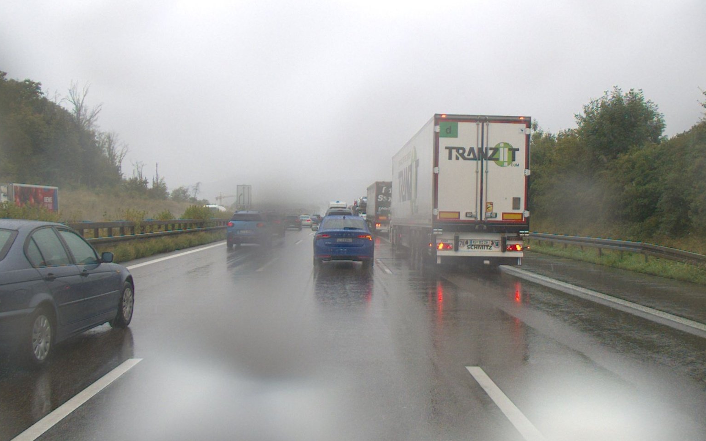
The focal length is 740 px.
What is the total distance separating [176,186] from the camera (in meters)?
63.1

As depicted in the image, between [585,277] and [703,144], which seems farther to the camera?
[703,144]

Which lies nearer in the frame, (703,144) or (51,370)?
(51,370)

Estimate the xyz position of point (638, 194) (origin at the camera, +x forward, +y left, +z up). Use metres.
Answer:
(30.65, -11.90, 1.03)

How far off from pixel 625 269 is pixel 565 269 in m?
4.97

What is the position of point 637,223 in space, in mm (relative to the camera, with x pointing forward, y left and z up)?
(31894, -12321, -130)

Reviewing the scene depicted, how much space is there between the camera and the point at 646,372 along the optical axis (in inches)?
288

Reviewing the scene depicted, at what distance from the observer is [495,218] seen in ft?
63.7

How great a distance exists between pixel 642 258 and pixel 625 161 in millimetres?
12030

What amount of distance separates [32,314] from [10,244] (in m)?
0.65

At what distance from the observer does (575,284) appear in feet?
62.5

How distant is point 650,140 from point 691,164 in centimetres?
966

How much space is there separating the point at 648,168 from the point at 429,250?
15.8 metres

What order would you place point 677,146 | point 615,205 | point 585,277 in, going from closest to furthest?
point 585,277 < point 677,146 < point 615,205

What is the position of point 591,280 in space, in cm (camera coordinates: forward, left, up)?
(1895, -613, -146)

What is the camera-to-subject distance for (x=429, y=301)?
19.4 metres

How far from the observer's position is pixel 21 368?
6.24 metres

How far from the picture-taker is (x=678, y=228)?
2802 centimetres

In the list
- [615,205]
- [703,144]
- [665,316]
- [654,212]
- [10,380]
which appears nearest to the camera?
[10,380]

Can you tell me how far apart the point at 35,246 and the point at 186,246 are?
951 inches

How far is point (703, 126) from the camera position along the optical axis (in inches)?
1016

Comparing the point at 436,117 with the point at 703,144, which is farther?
the point at 703,144

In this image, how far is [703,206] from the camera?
25.4 meters
